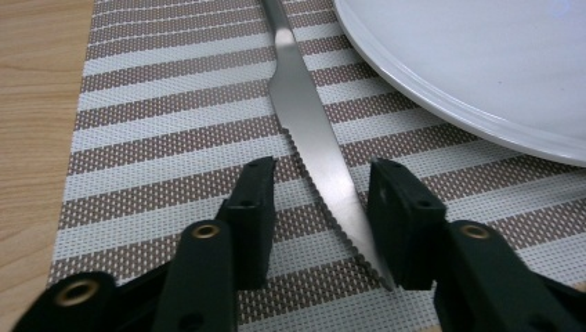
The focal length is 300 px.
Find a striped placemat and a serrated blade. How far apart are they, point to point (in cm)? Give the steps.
Striped placemat: at (176, 122), depth ~ 13.2 cm
Serrated blade: at (304, 121), depth ~ 12.7 cm
Offset across the image ~ 5.6 cm
Depth offset = 13.2 - 12.7 = 0.5 cm
Distance = sqrt(offset across the image**2 + depth offset**2) = sqrt(5.6**2 + 0.5**2) = 5.6 cm
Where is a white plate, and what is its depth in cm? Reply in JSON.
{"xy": [483, 58], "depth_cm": 14.6}
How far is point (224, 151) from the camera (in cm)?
12.4
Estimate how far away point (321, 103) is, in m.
0.13
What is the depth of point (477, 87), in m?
0.14
